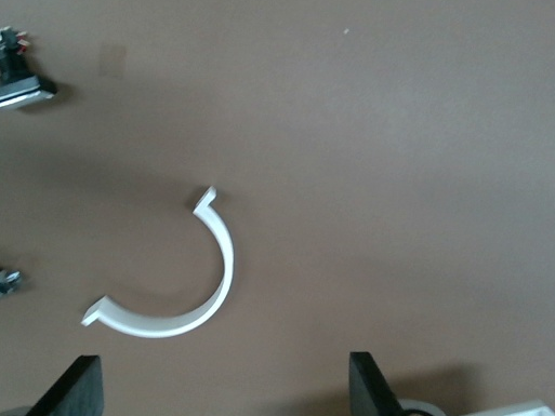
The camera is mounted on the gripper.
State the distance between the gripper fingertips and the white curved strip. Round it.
About 31 cm
